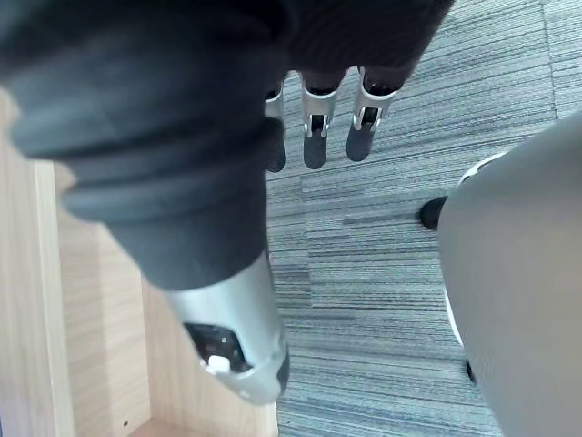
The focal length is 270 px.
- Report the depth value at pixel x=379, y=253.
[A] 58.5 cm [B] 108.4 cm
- [A]
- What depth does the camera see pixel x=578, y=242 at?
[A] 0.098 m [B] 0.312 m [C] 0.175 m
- [A]
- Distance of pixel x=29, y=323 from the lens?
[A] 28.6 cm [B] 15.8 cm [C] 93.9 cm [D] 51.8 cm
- [A]
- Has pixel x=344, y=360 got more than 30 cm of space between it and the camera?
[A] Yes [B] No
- [A]
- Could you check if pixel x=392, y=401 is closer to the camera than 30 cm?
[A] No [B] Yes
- [A]
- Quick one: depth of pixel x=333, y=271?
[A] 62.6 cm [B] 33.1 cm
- [A]
